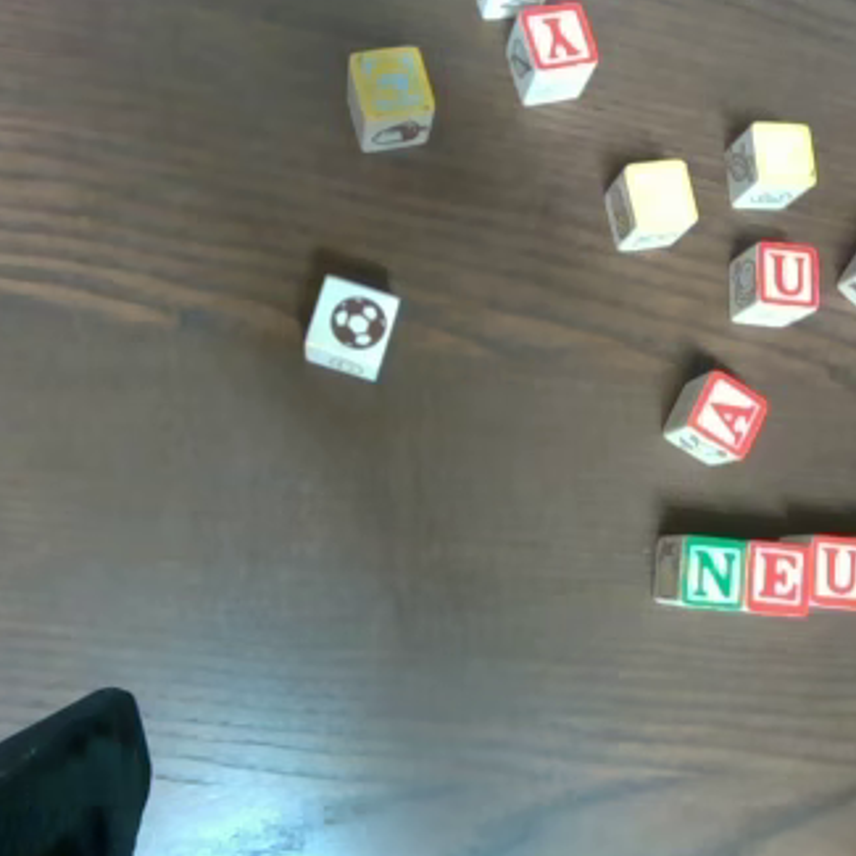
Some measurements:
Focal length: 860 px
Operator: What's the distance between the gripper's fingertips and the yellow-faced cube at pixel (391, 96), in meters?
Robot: The fingertips are 0.319 meters from the yellow-faced cube at pixel (391, 96).
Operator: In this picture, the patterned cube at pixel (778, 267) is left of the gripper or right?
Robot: That's right.
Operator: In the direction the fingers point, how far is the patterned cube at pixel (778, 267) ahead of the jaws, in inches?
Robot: 12.3 inches forward.
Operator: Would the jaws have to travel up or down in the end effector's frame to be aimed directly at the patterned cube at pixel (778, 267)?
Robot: To aim directly at the patterned cube at pixel (778, 267), the end effector must shift, in its own frame, down.
